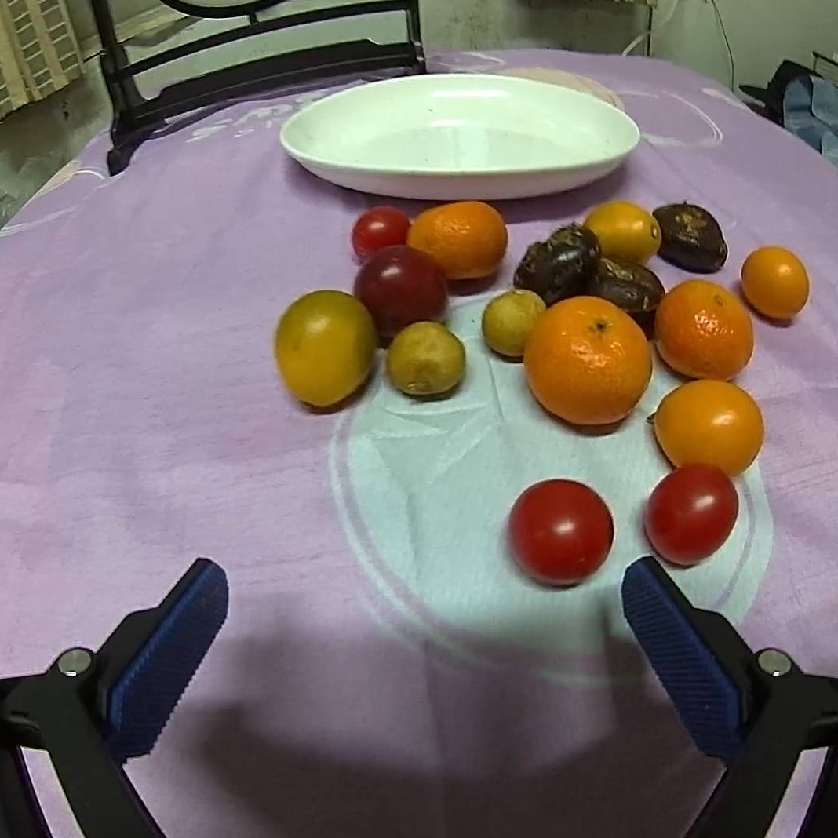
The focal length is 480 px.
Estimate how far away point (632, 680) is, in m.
0.11
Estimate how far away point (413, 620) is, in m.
0.13
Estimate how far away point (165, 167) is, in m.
0.34
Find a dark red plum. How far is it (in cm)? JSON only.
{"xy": [401, 290], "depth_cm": 17.7}
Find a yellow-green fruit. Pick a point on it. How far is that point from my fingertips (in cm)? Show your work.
Where the fingertips would meet: at (422, 549), depth ≈ 13.1 cm
Yellow-green fruit: at (326, 347), depth ≈ 16.0 cm
Ahead = object depth - fingertip depth = 16.0 - 13.1 = 2.9 cm
Right of the fingertips ≈ -3.2 cm
Down from the fingertips ≈ -6.0 cm
Straight-line distance = √(ahead² + right² + down²) = √(2.9² + (-3.2)² + (-6.0)²) = 7.4 cm
